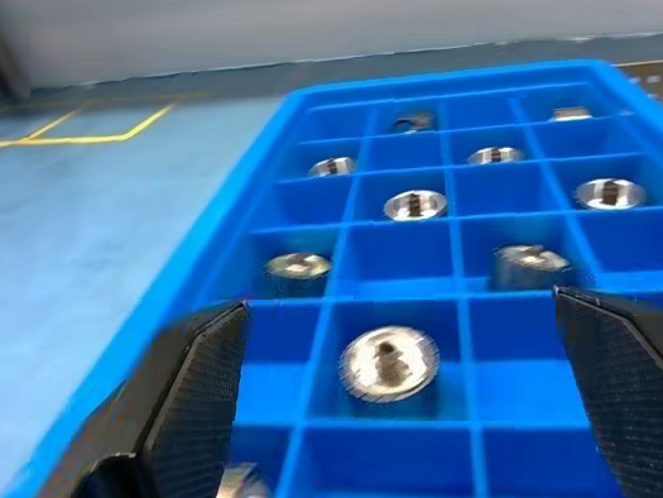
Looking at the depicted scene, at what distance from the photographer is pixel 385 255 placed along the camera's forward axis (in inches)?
9.39

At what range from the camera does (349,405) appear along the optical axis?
0.587ft

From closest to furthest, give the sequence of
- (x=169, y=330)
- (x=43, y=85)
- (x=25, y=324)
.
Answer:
(x=169, y=330), (x=25, y=324), (x=43, y=85)

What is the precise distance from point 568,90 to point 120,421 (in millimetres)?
343

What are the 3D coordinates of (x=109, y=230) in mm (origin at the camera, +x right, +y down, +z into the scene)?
(-158, -13, 364)

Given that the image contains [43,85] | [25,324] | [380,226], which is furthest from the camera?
[43,85]

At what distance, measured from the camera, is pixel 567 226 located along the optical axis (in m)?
0.21

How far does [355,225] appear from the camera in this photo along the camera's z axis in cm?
23.4

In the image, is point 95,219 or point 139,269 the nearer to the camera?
point 139,269

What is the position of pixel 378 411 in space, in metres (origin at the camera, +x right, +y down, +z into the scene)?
(0.016, 0.055, 0.170)

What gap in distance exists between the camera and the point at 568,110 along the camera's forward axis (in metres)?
0.31

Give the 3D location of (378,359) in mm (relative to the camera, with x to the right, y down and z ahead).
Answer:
(17, 39, 178)

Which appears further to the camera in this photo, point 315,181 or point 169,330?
point 315,181

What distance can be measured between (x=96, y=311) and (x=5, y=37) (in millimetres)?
713

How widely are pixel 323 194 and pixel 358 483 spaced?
0.535ft

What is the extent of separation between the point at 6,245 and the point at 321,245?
26.5cm

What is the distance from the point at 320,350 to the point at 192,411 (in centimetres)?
10.0

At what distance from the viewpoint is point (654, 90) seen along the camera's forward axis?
39.4 cm

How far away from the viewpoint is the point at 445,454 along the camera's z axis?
0.14m

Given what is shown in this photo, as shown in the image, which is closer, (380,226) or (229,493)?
(229,493)

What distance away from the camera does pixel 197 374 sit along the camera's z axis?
0.253ft

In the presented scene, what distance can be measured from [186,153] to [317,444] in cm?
37.5

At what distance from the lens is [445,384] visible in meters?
0.19
